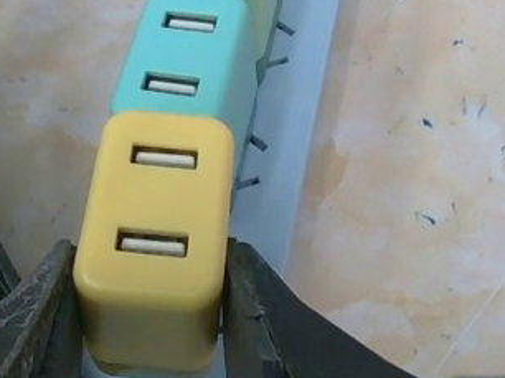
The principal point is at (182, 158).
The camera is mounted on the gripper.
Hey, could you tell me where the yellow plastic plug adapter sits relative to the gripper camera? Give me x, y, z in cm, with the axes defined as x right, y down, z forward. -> (-0.6, 1.7, 12.1)
